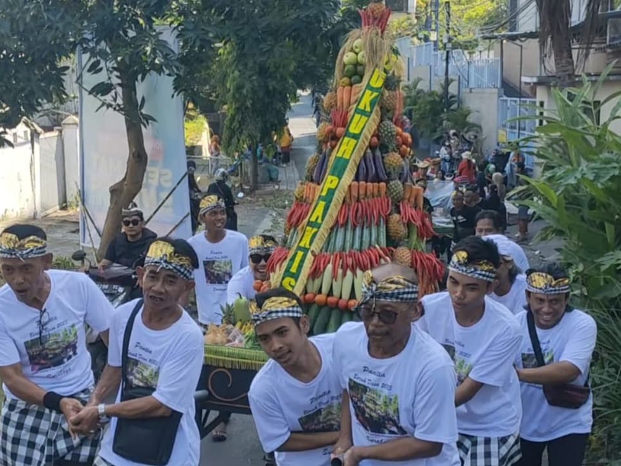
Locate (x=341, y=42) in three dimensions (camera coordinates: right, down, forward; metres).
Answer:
(0.32, -1.97, 9.19)

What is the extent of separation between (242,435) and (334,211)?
2.27m

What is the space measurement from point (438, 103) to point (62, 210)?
1595cm

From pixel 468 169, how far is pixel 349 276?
1368 cm

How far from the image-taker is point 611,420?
6197 mm

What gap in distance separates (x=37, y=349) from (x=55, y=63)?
6.11 meters

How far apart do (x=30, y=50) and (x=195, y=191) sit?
4.82 m

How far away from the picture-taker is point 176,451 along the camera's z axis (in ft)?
12.9

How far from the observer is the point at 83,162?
11.7 m

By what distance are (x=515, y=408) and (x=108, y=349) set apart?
6.45 feet

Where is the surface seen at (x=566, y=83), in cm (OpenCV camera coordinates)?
(410, -240, 1433)

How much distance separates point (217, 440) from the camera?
7058 mm

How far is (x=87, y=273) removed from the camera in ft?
25.8

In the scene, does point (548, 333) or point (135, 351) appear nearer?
point (135, 351)

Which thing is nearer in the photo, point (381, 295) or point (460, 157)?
point (381, 295)

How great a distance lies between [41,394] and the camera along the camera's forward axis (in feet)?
13.8

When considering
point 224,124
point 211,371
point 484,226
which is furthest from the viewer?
point 224,124

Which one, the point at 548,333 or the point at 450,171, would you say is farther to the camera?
the point at 450,171

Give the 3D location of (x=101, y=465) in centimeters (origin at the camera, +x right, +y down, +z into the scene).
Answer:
(-95, 106, 401)

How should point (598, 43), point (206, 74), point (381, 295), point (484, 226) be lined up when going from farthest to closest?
point (598, 43)
point (206, 74)
point (484, 226)
point (381, 295)

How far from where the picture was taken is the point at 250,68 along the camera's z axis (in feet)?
34.6

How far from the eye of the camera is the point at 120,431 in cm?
394

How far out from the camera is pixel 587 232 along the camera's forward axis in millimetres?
6795
